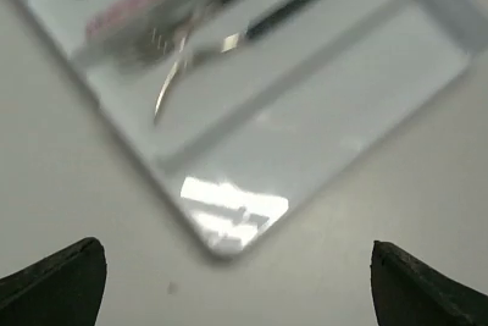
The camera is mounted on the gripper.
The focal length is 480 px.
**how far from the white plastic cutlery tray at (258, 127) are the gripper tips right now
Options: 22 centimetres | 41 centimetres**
22 centimetres

